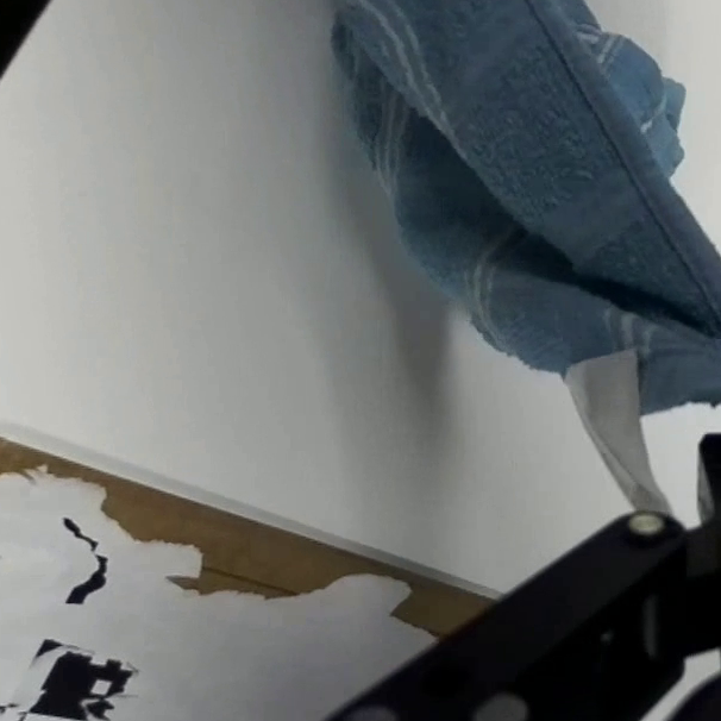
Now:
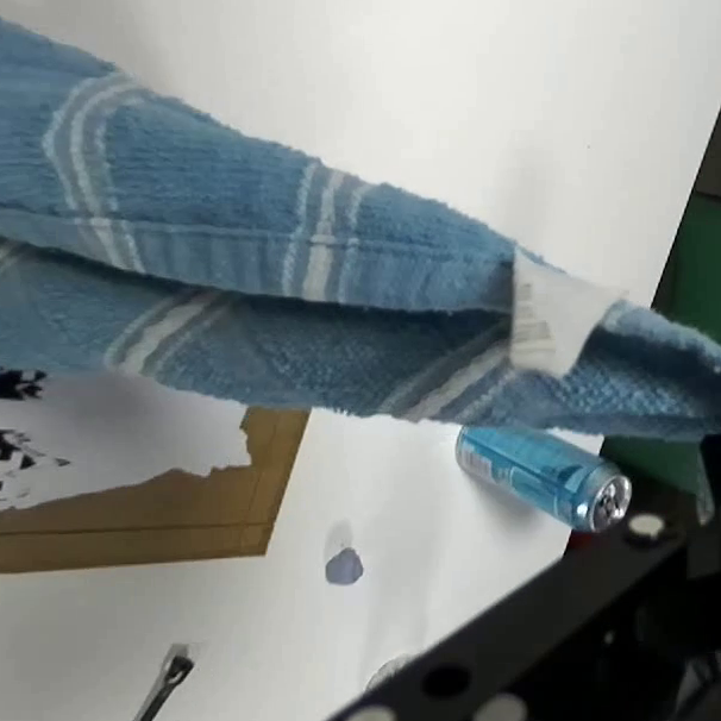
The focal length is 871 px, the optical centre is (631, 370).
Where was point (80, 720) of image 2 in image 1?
out of view
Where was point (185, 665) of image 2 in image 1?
out of view
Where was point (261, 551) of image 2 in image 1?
out of view
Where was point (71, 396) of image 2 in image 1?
out of view
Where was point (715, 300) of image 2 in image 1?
out of view
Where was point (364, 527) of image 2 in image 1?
out of view
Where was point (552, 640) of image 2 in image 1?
on the gripper
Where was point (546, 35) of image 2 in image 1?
out of view
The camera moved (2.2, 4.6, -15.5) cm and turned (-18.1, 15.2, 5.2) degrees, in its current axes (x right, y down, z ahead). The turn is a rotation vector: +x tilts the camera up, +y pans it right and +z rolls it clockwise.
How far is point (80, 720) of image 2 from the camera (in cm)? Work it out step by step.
In image 1: out of view, so can't triangulate
Depth by eye: about 57.8 cm
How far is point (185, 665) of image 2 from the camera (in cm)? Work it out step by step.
In image 1: out of view, so can't triangulate
Depth by eye: about 62.7 cm
